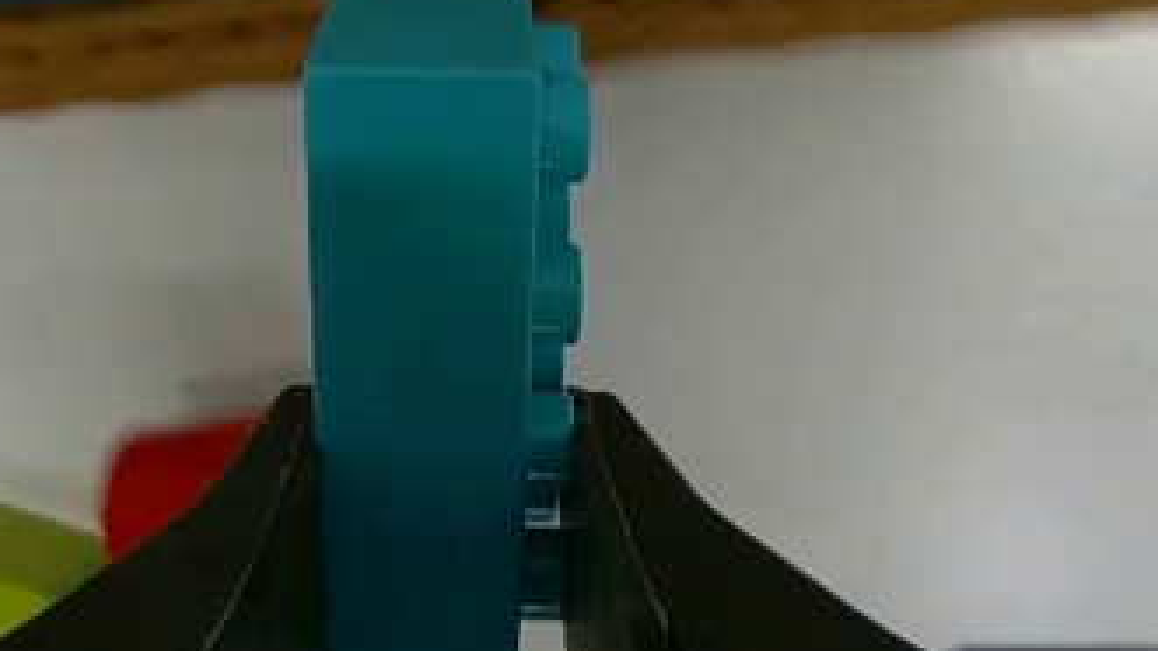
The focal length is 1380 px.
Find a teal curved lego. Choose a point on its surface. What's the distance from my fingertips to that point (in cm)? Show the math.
Where the fingertips would meet: at (447, 417), depth ≈ 14.9 cm
Teal curved lego: at (442, 96), depth ≈ 11.0 cm
Ahead = object depth − fingertip depth = 11.0 − 14.9 = -3.9 cm
Right of the fingertips ≈ 0.0 cm
Down from the fingertips ≈ -3.1 cm
Total distance = √(ahead² + right² + down²) = √((-3.9)² + 0.0² + (-3.1)²) = 5.0 cm
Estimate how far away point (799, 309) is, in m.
0.281
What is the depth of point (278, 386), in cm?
31.8
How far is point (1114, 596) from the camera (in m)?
0.273
